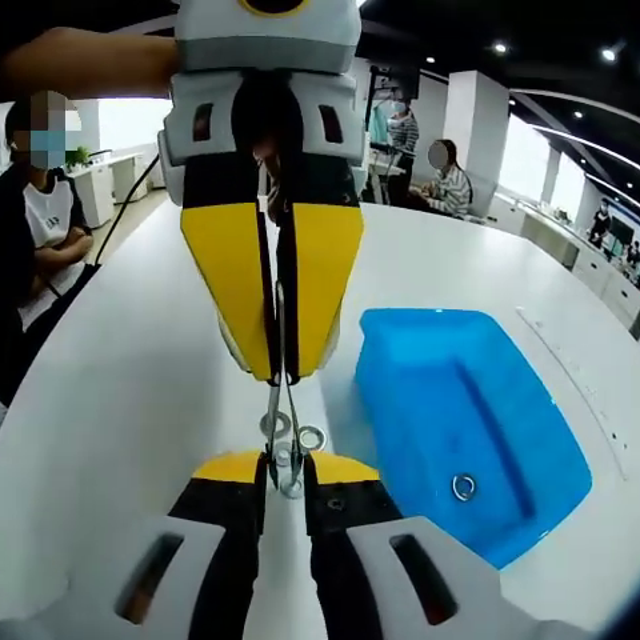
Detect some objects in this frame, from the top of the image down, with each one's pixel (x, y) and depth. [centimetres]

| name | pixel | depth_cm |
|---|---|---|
| green potted plant | [80, 155] | 224.3 |
| white cabinet | [127, 171] | 296.7 |
| white cabinet | [156, 179] | 364.5 |
| white cabinet | [94, 184] | 223.8 |
| gray mesh chair | [483, 190] | 173.7 |
| white cabinet | [504, 215] | 224.4 |
| blue plastic tray | [470, 439] | 15.6 |
| metal ring | [282, 451] | 15.4 |
| metal ring | [295, 490] | 13.5 |

